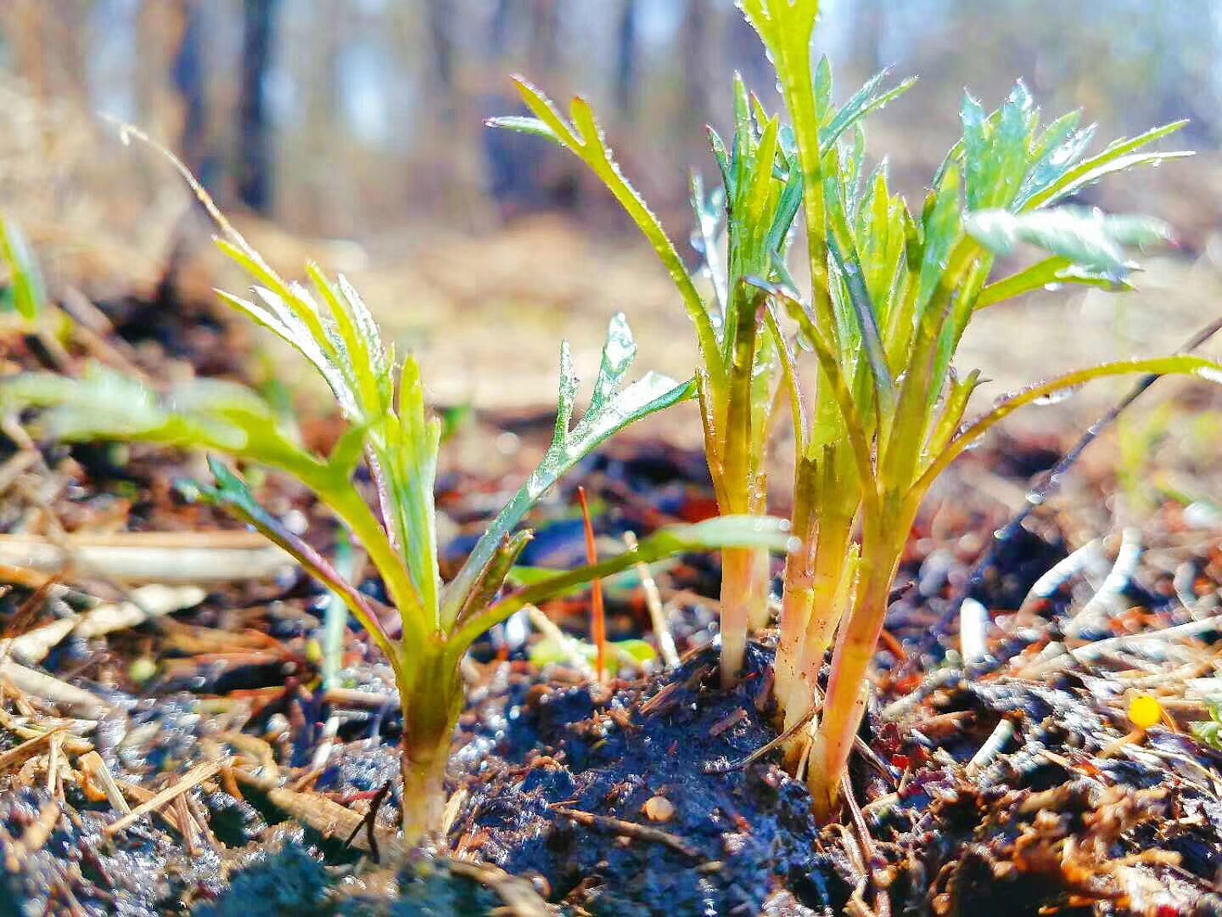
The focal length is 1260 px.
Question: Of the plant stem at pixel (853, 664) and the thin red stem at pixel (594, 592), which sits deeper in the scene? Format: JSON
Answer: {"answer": "thin red stem"}

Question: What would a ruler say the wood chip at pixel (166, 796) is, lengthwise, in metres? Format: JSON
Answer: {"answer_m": 0.018}

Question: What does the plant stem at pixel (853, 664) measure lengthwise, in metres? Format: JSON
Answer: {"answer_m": 0.035}

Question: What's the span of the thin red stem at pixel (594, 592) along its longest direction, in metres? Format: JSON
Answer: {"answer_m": 0.030}

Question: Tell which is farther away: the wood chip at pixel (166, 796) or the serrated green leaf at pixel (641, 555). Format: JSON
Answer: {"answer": "wood chip"}

